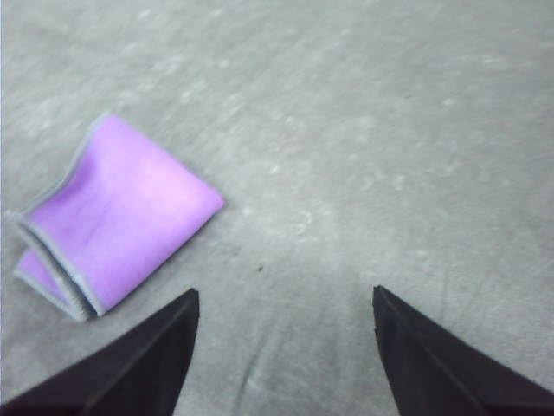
### Tell me how far into the scene the surface at column 323, row 32 sits, measured from the camera.
49.3 cm

### Say how far the cloth at column 117, row 217 is from the surface at column 323, row 32.
34.1 cm

### I want to know how far the surface at column 534, row 119 is from the surface at column 358, row 140.
16.8 cm

### distance camera the cloth at column 117, row 217
31.5 cm

### checking depth order, the surface at column 217, row 301 or the surface at column 143, row 391 nearer the camera?
the surface at column 143, row 391

### Who is nearer to the camera, the surface at column 483, row 208 or the surface at column 386, row 32?
the surface at column 483, row 208

### How long would a straight line from the surface at column 386, row 32 to the surface at column 143, row 391 be?
49.6 cm

